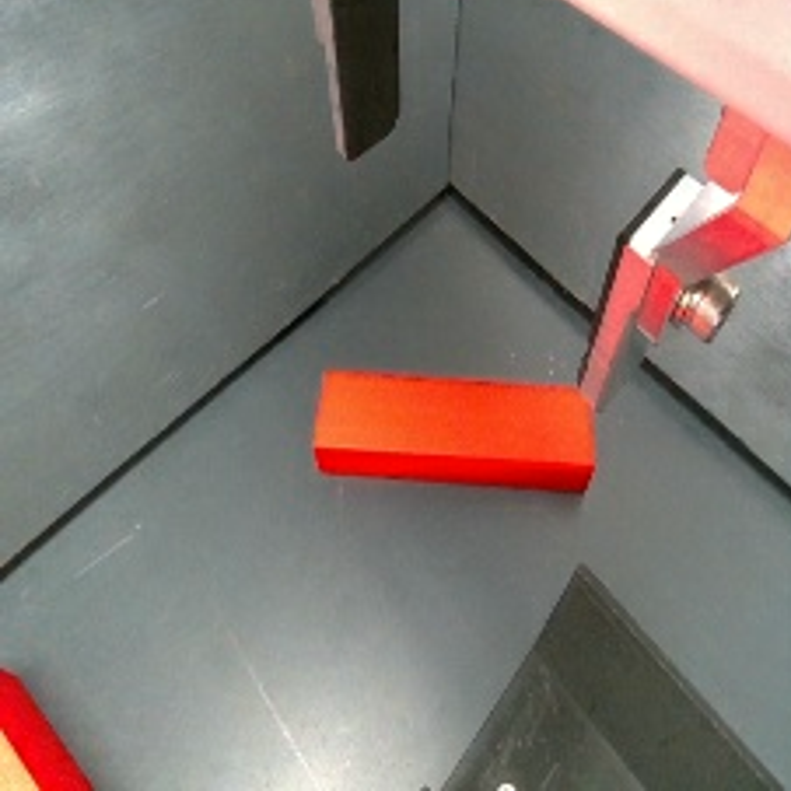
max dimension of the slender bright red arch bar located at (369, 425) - 14.9 centimetres
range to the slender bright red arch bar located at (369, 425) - 29.8 centimetres
